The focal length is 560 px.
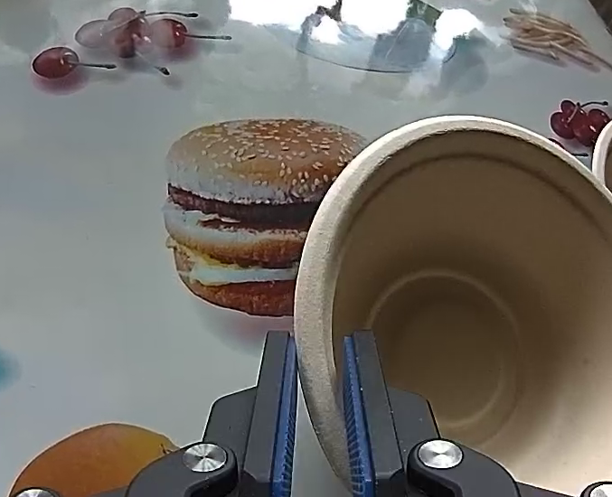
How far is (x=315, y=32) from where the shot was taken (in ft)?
0.84

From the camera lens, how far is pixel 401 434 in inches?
3.44

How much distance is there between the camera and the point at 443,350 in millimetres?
183

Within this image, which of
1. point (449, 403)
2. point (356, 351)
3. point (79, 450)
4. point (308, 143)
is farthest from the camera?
point (308, 143)

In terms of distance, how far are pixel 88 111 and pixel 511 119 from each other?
0.676 feet

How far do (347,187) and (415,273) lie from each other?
0.05m

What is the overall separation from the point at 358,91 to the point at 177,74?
0.08 m

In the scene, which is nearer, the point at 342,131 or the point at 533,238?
the point at 533,238

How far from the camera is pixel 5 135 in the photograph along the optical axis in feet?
0.60

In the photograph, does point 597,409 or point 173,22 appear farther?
point 173,22

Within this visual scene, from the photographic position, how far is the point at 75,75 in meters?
0.20

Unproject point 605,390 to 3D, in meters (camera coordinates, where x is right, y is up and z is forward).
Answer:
(0.100, -0.049, 0.164)

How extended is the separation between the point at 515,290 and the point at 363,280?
6.2 cm

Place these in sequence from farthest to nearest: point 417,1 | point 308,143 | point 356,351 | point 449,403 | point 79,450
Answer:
1. point 417,1
2. point 308,143
3. point 449,403
4. point 79,450
5. point 356,351

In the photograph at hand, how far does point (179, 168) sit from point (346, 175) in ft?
0.27

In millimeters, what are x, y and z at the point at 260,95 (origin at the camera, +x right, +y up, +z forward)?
(-19, 64, 228)

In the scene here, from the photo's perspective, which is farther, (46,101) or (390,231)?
(46,101)

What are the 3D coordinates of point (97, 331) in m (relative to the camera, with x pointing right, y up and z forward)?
(-0.066, -0.027, 0.165)

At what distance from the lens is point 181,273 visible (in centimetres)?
18.3

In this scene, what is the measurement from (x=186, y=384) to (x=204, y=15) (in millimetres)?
167

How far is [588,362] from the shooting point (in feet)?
0.56

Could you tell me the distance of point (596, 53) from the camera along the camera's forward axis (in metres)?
0.32

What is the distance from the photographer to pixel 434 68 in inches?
10.70
